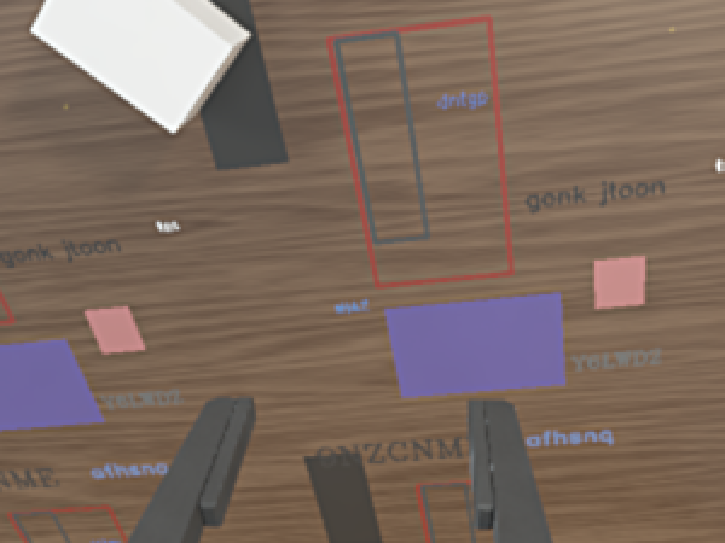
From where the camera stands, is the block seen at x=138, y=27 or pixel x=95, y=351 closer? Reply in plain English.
The block seen at x=138, y=27, by the look of it.
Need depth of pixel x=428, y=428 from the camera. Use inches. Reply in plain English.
About 9.9 inches from the camera.
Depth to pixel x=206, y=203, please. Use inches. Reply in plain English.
It's roughly 8.5 inches from the lens.
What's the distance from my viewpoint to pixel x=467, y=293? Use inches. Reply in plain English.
8.6 inches.
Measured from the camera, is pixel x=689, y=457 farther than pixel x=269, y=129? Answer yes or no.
yes
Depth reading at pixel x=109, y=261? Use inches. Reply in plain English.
Looks like 9.1 inches.
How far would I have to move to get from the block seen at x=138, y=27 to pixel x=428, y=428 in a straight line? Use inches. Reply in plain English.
Best guess: 6.5 inches.
